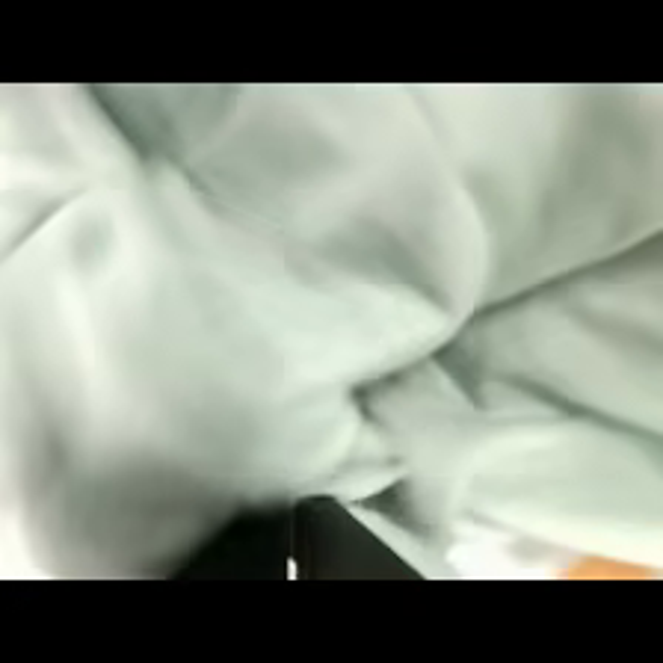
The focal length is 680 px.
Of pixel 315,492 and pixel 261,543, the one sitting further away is pixel 315,492.
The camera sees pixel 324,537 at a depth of 154 millimeters.
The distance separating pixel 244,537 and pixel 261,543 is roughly 5 millimeters.
